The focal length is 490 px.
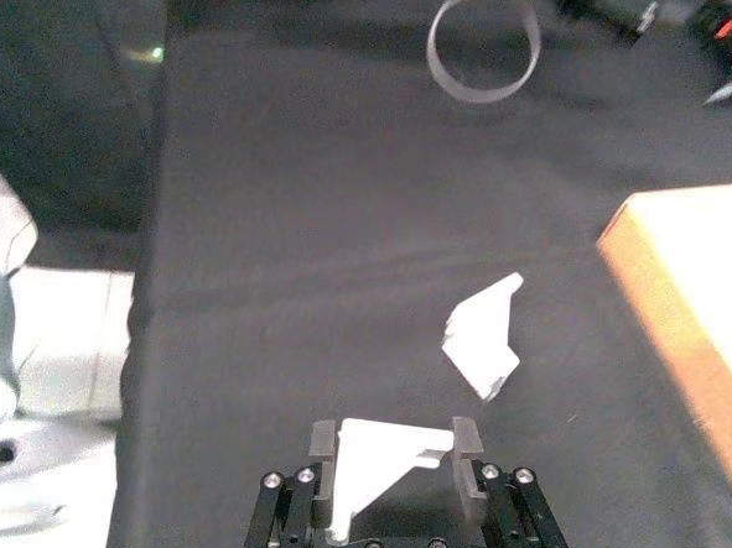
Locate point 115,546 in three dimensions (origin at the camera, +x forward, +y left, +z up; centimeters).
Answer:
(20.0, 10.4, -11.3)

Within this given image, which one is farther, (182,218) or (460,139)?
(460,139)

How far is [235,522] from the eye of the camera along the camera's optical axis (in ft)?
0.68

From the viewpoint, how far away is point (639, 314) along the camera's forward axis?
282 mm

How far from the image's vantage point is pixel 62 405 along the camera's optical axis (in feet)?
3.17

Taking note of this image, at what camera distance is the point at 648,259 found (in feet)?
0.89

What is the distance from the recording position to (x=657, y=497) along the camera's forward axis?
0.742 feet

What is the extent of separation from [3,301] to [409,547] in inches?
11.24

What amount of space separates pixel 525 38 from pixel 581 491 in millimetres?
391

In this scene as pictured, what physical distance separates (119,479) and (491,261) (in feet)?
0.74

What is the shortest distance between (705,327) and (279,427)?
0.693 ft

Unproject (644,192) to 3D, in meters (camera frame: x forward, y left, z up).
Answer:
(0.346, -0.197, 0.058)

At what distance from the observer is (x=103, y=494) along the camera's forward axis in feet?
1.79

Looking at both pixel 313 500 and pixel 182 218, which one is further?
pixel 182 218

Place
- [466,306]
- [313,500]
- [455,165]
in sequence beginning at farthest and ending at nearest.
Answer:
1. [455,165]
2. [466,306]
3. [313,500]

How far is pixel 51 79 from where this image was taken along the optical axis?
84.7 centimetres

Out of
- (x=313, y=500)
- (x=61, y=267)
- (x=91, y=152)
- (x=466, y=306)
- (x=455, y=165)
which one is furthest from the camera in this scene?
(x=61, y=267)

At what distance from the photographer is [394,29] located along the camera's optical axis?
437mm

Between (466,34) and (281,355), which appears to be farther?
(466,34)

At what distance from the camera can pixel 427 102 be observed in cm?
38.1

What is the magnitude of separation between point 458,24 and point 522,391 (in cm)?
35.5

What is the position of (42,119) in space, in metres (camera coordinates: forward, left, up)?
(0.913, 0.621, 0.298)

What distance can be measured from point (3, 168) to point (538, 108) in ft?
3.69
